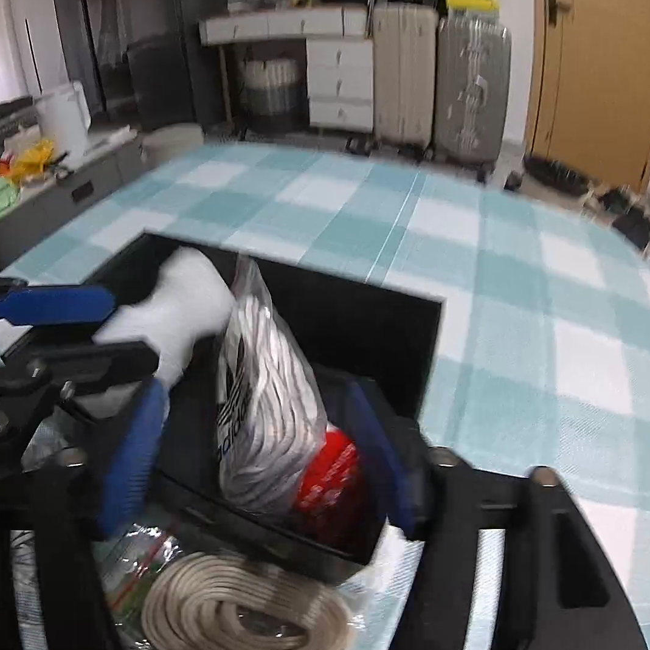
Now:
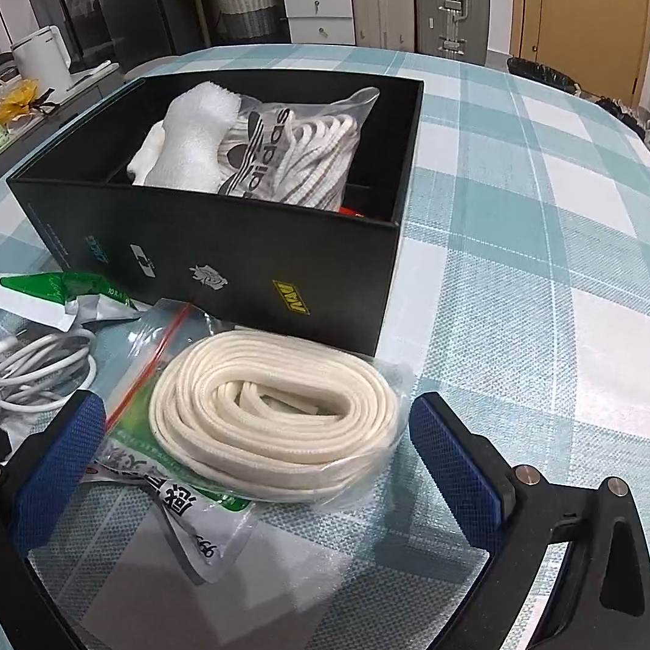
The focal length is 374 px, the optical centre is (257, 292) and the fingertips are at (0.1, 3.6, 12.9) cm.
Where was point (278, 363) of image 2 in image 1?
[253, 593]
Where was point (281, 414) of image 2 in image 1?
[254, 636]
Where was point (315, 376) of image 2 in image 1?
[285, 609]
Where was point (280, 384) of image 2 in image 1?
[255, 609]
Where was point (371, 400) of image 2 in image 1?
[329, 636]
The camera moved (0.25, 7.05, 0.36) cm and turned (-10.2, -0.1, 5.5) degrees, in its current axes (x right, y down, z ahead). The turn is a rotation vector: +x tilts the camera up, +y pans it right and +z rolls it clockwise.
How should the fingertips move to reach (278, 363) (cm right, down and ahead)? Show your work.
Match in image 1: (253, 593)
Lens distortion: too large to triangulate
Depth by eye ≈ 12.4 cm
Right of the camera = (x - centre x) × depth / focal length = (278 - 257) × 12.4 / 374 = 0.7 cm
Down from the camera = (y - centre y) × depth / focal length = (363 - 292) × 12.4 / 374 = 2.4 cm
From the fingertips = (right, down, depth) - fingertips = (0.7, 2.4, 12.4) - (0.1, 3.6, 12.9) = (0.6, -1.2, -0.5) cm
Would the fingertips close on that exact spot? maybe
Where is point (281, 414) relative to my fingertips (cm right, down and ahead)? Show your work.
Match in image 1: (254, 636)
Lens distortion: too large to triangulate
Depth by eye ≈ 11.0 cm
Right of the camera = (x - centre x) × depth / focal length = (281 - 257) × 11.0 / 374 = 0.7 cm
Down from the camera = (y - centre y) × depth / focal length = (414 - 292) × 11.0 / 374 = 3.6 cm
From the fingertips = (right, down, depth) - fingertips = (0.7, 3.6, 11.0) - (0.1, 3.6, 12.9) = (0.6, 0.0, -1.9) cm
Would the fingertips close on that exact spot? yes
